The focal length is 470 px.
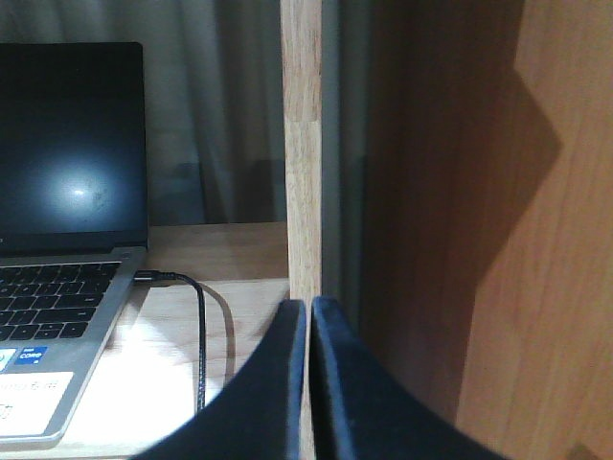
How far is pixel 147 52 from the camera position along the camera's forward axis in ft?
1.90

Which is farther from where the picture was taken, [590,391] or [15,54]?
[15,54]

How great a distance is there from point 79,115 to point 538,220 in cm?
45.2

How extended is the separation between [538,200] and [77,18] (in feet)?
1.72

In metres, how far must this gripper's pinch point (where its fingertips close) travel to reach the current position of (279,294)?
0.34

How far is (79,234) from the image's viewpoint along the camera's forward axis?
0.51m

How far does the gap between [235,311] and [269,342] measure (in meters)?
0.35

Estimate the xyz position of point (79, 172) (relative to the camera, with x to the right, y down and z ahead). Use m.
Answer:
(-0.239, -0.045, 0.508)

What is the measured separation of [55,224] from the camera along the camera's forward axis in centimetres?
50.4

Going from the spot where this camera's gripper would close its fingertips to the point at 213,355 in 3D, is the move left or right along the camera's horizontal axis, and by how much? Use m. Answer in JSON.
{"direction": "left", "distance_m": 0.072}

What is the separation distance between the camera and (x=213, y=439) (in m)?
0.06

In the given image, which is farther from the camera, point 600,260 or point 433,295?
point 433,295

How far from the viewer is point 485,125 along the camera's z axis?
1.306 feet

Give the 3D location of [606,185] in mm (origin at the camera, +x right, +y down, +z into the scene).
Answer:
(165, -16, 261)

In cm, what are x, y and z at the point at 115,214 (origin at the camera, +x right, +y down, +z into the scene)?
(-20.3, -0.1, 51.3)

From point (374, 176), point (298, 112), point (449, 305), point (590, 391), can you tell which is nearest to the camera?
point (298, 112)

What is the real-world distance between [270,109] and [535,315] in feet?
1.38

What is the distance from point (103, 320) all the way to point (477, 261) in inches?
12.81

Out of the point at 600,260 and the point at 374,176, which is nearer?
the point at 600,260

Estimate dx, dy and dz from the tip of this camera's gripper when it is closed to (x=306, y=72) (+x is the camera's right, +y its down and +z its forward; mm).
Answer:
(1, -95, 97)

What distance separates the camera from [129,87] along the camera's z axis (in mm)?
520

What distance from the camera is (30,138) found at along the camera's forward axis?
50.0 centimetres

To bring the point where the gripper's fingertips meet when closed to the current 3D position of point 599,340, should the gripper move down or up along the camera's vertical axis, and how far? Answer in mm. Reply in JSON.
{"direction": "down", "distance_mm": 46}

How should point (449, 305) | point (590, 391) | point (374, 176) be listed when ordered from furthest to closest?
point (374, 176), point (449, 305), point (590, 391)

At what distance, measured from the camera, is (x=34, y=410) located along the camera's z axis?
31.5 cm

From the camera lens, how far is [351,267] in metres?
0.82

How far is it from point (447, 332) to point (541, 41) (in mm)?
298
